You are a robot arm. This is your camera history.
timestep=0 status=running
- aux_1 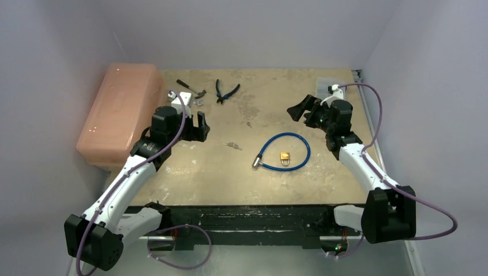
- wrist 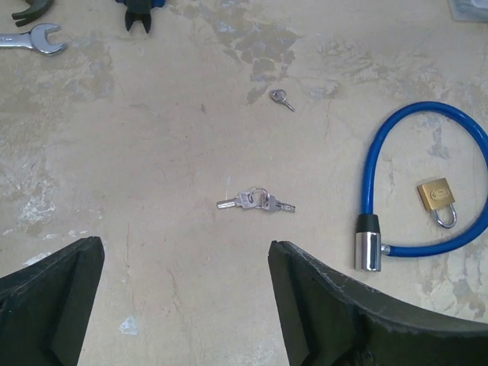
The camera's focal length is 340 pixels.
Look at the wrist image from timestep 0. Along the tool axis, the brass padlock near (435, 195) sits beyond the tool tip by 177 millimeters.
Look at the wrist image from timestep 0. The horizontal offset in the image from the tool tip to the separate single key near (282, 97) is 101 millimeters to the right.
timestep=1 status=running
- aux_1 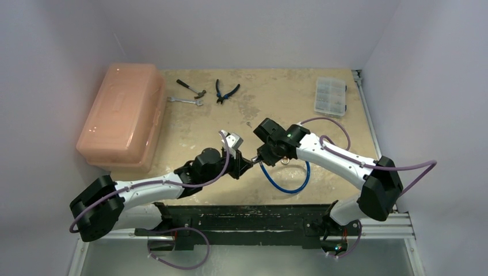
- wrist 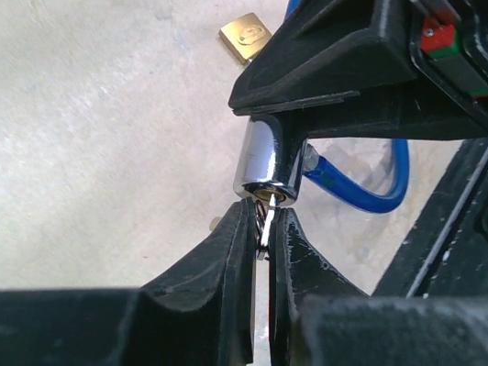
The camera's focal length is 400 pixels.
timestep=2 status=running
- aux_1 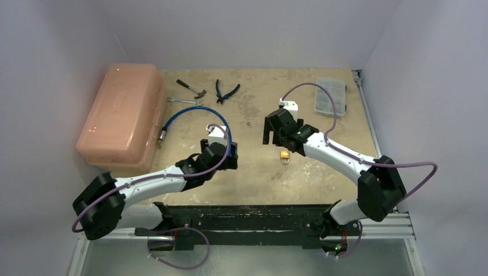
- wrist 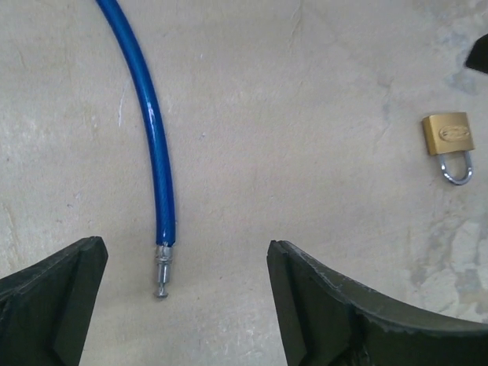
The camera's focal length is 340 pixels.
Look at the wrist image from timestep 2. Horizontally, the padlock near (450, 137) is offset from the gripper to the right.
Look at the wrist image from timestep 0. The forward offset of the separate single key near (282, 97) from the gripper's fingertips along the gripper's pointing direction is 261 millimeters.
